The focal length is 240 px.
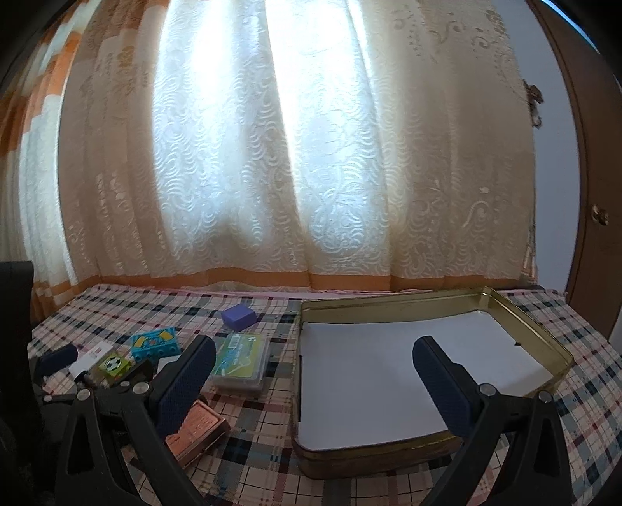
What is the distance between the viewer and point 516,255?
35.6 cm

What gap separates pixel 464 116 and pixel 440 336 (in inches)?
13.53

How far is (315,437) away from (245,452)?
0.198 feet

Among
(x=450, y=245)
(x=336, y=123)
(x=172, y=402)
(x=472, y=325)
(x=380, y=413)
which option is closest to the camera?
(x=172, y=402)

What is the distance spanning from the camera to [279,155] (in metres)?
0.329

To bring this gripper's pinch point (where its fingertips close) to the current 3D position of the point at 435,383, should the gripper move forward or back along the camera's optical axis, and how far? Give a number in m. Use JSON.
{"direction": "back", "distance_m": 0.051}

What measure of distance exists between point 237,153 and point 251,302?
0.251 metres

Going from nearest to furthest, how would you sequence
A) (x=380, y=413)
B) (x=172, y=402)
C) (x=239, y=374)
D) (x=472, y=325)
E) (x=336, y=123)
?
(x=172, y=402) < (x=380, y=413) < (x=239, y=374) < (x=472, y=325) < (x=336, y=123)

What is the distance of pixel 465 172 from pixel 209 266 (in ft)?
1.652

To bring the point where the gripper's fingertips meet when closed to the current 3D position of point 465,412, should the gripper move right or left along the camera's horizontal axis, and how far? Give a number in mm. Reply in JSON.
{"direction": "right", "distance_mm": 48}

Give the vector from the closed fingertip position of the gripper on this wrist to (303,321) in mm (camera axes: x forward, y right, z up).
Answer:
(166, -14, -31)

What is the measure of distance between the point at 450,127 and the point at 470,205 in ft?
0.439

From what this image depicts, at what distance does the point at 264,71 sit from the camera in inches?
10.68

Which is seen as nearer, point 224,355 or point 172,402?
point 172,402

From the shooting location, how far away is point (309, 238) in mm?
396

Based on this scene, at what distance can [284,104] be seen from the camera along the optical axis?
310 mm

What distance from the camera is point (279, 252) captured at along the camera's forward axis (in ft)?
1.320

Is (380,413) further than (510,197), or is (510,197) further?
(510,197)

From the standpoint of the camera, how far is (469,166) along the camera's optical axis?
30.4 centimetres

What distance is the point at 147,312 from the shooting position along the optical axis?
1.167 ft

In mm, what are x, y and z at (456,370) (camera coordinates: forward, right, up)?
(71, 53, -38)

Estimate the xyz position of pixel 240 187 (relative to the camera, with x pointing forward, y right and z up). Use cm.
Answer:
(37.5, -12.4, 13.6)

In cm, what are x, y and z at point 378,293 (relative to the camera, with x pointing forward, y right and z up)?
(40.7, 11.3, -4.4)

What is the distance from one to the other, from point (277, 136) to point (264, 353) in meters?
0.300

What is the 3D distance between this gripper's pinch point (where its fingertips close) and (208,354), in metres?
0.059

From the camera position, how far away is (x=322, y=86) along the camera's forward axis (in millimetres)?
283

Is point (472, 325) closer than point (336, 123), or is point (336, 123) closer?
point (472, 325)
